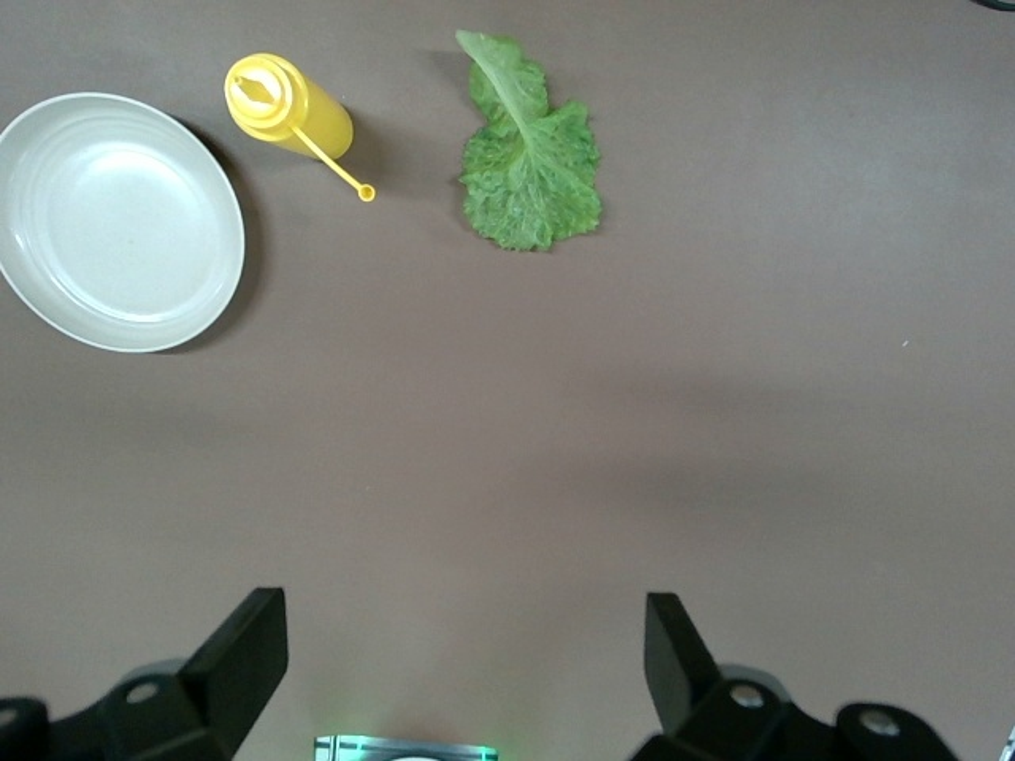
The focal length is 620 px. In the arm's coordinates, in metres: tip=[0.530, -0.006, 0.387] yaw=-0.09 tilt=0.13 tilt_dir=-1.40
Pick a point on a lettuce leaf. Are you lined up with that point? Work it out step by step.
Lettuce leaf: pixel (530, 162)
Spot straight below the gripper: (479, 347)
Offset right in the picture ≈ 0.044 m
Offset up in the picture ≈ 0.151 m
Picture right, in the arm's axes = (cos(yaw), sin(yaw)) = (cos(-0.09), sin(-0.09)) = (0.996, -0.090)
Picture up, in the arm's axes = (-sin(yaw), cos(yaw)) = (0.090, 0.996)
Move = offset right * picture right + offset up * picture up = 0.044 * (0.996, -0.090) + 0.151 * (0.090, 0.996) = (0.057, 0.146) m
Target = tip + move = (0.530, -0.006) + (0.057, 0.146) = (0.587, 0.140) m
Distance to move = sqrt(0.057^2 + 0.146^2) = 0.157 m
Lined up (within 0.02 m)? 0.157 >= 0.02, so no
